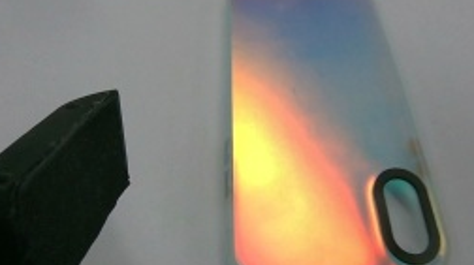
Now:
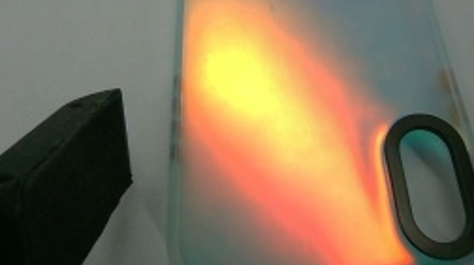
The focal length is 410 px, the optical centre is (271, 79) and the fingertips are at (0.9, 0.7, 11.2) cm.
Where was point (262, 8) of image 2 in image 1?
[286, 90]
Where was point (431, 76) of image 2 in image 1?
[404, 142]
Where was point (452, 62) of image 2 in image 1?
[418, 134]
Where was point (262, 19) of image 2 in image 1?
[287, 98]
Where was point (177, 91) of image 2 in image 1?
[229, 149]
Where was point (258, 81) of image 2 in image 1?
[283, 143]
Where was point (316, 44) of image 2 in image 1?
[323, 117]
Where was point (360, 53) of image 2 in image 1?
[354, 124]
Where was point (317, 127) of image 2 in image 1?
[327, 175]
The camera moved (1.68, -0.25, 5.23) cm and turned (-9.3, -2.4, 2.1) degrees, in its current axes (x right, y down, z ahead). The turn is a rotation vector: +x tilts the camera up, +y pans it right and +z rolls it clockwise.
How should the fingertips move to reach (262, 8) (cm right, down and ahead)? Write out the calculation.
Same point in image 1: (286, 90)
Lens distortion: small
Corrected for the turn = (286, 90) rotated by (9.3, 2.4, -2.1) degrees = (303, 22)
Parallax in x = 303 - 262 = 41 px
Pixels from centre = 303 - 271 = 32 px
Depth = (focal length * move right - pixels from centre * move ahead) / parallax = (410 * 1.68 - 32 * 5.23) / 41 = (688.8 - 167.36) / 41 = 521.44 / 41 = 12.7 cm
Right of the camera = (x - centre x) * depth / focal length = (262 - 271) * 12.7 / 410 = -0.3 cm
Down from the camera = (y - centre y) * depth / focal length = (8 - 79) * 12.7 / 410 = -2.2 cm
From the fingertips = (right, down, depth) - fingertips = (-0.3, -2.2, 12.7) - (0.9, 0.7, 11.2) = (-1.2, -2.9, 1.5) cm
Between the fingers? no
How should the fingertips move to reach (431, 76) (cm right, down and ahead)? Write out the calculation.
Same point in image 1: (404, 142)
Lens distortion: small
Corrected for the turn = (404, 142) rotated by (9.3, 2.4, -2.1) degrees = (423, 70)
Parallax in x = 423 - 431 = -8 px, too small to triangulate
Depth by eye: about 11.9 cm
Right of the camera = (x - centre x) * depth / focal length = (431 - 271) * 11.9 / 410 = 4.6 cm
Down from the camera = (y - centre y) * depth / focal length = (76 - 79) * 11.9 / 410 = -0.1 cm
From the fingertips = (right, down, depth) - fingertips = (4.6, -0.1, 11.9) - (0.9, 0.7, 11.2) = (3.7, -0.8, 0.7) cm
Between the fingers? maybe
